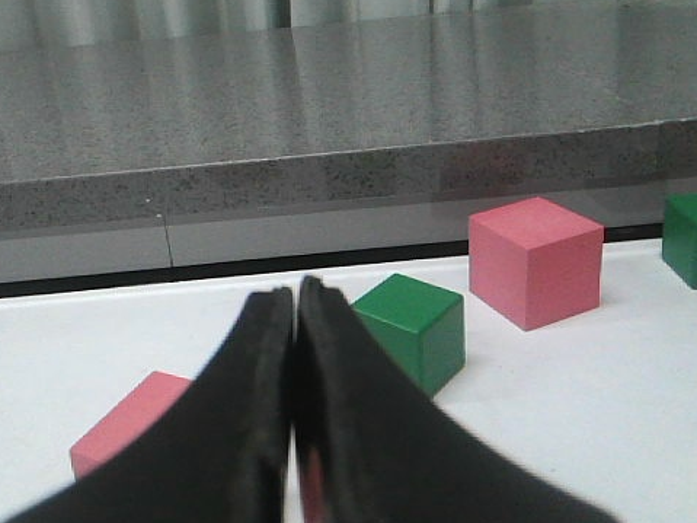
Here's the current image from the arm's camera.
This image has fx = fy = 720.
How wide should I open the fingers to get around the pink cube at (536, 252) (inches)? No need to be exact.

Somewhere near 3in.

